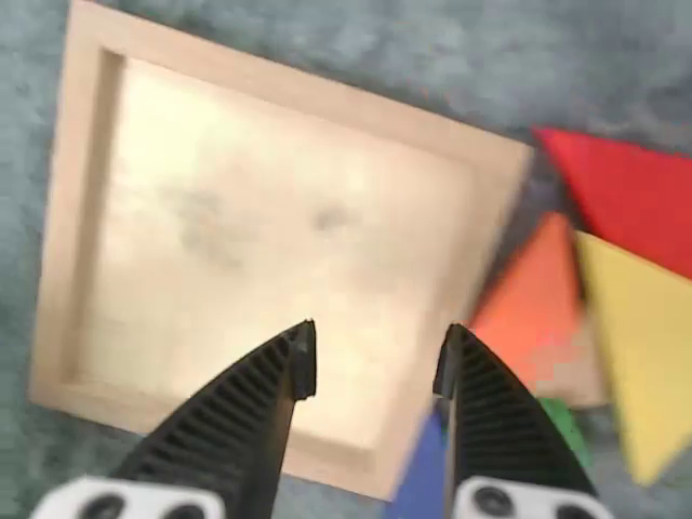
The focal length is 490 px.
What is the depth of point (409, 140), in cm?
13.8
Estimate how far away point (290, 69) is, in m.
0.14
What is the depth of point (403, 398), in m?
0.16
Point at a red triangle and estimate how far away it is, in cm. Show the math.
Position in the image: (627, 195)
Edges: (606, 239), (628, 144)
Size in the image = sqrt((628 - 606)^2 + (239 - 144)^2) = 98 px
True size: about 2.7 cm
Distance from the camera = focal length * true size / size in the image = 490 * 2.7 / 98 = 13.5 cm
